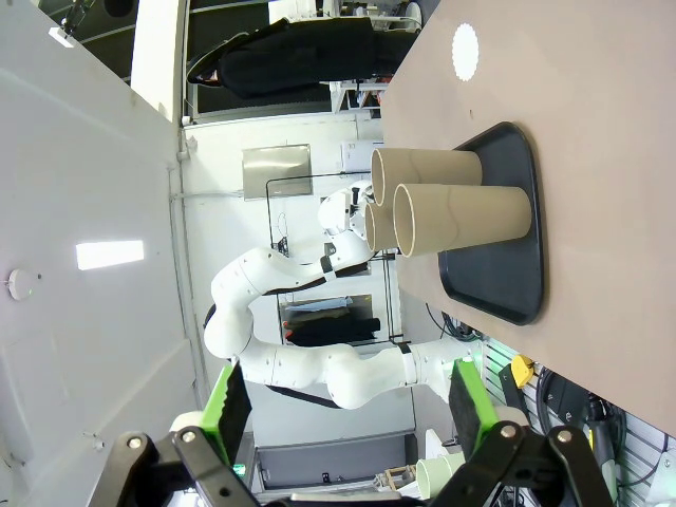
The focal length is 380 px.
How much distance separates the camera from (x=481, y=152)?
1.767ft

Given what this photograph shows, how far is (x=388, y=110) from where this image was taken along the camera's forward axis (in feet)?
3.387

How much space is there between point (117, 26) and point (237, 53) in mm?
3204

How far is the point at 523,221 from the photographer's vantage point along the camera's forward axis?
0.431 meters

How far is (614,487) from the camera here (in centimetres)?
38.1

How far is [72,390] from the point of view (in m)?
1.965

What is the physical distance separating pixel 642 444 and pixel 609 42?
1.638ft

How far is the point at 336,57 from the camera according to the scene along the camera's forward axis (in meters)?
2.264

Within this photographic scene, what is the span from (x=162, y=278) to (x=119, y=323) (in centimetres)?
108.4

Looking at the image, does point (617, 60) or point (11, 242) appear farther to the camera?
point (11, 242)

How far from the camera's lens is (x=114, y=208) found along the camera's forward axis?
282.8 cm

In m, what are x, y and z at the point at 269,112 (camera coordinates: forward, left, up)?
(4.649, 0.897, 1.921)

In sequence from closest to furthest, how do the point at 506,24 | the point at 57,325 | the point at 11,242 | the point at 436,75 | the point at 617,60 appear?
the point at 617,60 → the point at 506,24 → the point at 436,75 → the point at 11,242 → the point at 57,325

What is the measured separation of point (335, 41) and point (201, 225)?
9.907 ft

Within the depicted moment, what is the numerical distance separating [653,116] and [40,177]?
265.0 cm

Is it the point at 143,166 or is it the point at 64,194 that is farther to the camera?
the point at 143,166

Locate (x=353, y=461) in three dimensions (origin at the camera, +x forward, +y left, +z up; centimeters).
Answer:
(446.4, -17.3, -253.5)

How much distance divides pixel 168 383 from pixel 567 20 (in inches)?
162.53

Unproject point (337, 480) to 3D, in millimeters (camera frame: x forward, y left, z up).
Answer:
(4441, 29, -2821)

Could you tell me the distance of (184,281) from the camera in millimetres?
4323

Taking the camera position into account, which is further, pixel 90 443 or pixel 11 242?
pixel 90 443

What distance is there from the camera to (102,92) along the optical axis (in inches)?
99.35

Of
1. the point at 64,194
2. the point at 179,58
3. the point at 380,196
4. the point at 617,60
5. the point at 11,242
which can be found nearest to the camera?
the point at 617,60
